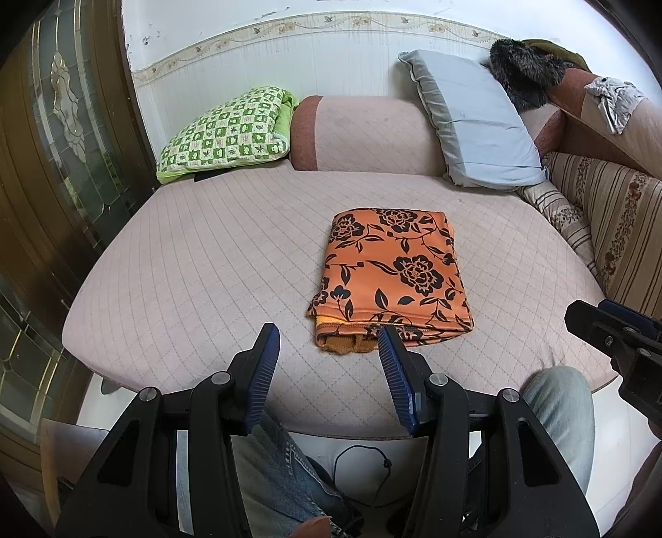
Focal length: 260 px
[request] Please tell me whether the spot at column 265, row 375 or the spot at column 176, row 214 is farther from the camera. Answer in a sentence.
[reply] Of the spot at column 265, row 375 and the spot at column 176, row 214, the camera is farther from the spot at column 176, row 214.
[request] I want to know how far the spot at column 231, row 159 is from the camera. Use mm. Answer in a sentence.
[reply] As far as I can tell, the spot at column 231, row 159 is 700 millimetres from the camera.
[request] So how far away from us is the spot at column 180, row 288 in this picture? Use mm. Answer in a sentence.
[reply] The spot at column 180, row 288 has a depth from the camera of 430 millimetres.
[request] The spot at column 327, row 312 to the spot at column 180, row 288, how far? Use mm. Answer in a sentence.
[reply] The straight-line distance between the spot at column 327, row 312 and the spot at column 180, row 288 is 295 millimetres.
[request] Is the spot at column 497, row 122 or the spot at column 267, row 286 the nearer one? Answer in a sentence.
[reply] Comparing the spot at column 497, row 122 with the spot at column 267, row 286, the nearer to the camera is the spot at column 267, row 286.
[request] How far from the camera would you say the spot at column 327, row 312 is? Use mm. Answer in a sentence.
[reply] From the lens, the spot at column 327, row 312 is about 341 millimetres away.
